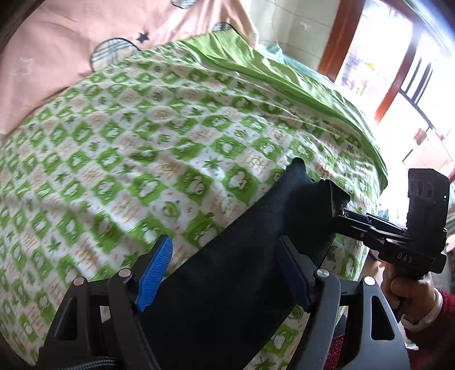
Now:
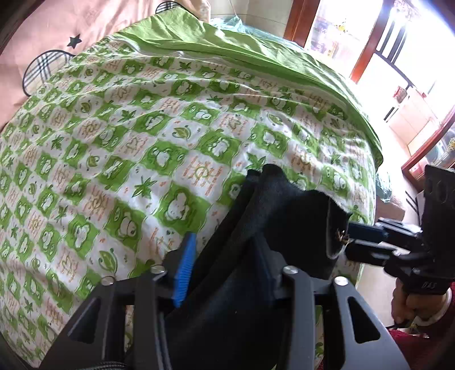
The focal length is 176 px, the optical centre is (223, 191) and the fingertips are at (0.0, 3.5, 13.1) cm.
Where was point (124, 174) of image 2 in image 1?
[195, 151]
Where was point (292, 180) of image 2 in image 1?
[315, 180]
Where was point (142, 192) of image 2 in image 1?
[211, 166]
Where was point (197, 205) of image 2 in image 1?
[252, 181]
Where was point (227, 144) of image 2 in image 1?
[274, 148]
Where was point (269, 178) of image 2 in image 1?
[294, 166]
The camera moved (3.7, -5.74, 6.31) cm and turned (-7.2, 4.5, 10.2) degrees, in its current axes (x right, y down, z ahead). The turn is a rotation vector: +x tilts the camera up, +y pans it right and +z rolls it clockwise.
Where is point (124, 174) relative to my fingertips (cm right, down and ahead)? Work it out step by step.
Match in image 1: (195, 151)
Lens distortion: too large to triangulate
Depth ≈ 16.7 cm
Right of the camera ≈ -10.7 cm
Down from the camera ≈ -1.8 cm
From the fingertips = (right, down, depth) - fingertips = (-10.7, -1.8, 16.7) - (0.0, 3.5, 13.1) = (-10.7, -5.3, 3.6) cm
Between the fingers? no
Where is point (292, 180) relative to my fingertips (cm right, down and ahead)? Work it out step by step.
Match in image 1: (315, 180)
Lens distortion: too large to triangulate
Depth ≈ 17.7 cm
Right of the camera ≈ 7.3 cm
Down from the camera ≈ -1.1 cm
From the fingertips = (right, down, depth) - fingertips = (7.3, -1.1, 17.7) - (0.0, 3.5, 13.1) = (7.3, -4.6, 4.6) cm
Between the fingers? no
